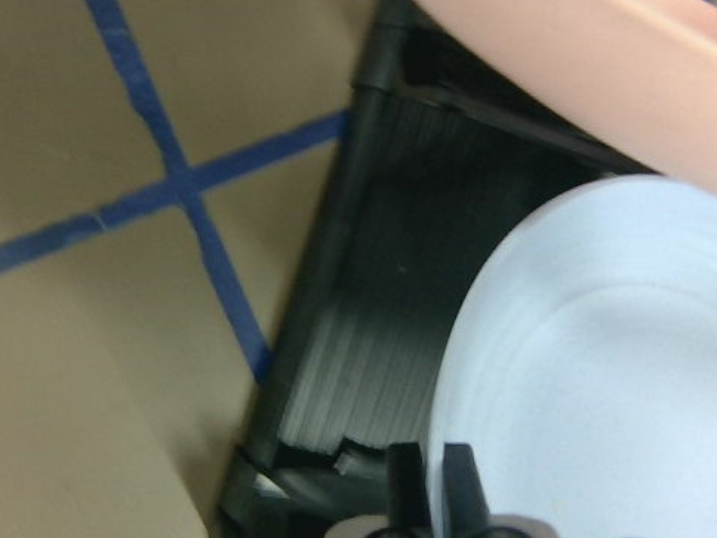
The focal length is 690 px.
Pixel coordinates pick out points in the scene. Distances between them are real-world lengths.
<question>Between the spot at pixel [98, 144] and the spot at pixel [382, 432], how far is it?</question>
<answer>16.6cm</answer>
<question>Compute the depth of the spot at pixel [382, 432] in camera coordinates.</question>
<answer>30.3cm</answer>
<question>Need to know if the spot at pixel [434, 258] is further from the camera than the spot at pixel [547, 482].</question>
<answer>Yes</answer>
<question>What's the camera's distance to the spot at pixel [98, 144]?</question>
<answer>25.6cm</answer>
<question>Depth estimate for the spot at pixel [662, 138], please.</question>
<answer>17.4cm</answer>
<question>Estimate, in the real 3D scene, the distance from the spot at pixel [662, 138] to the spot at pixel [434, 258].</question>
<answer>13.2cm</answer>
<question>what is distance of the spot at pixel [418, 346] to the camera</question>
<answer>30.1cm</answer>
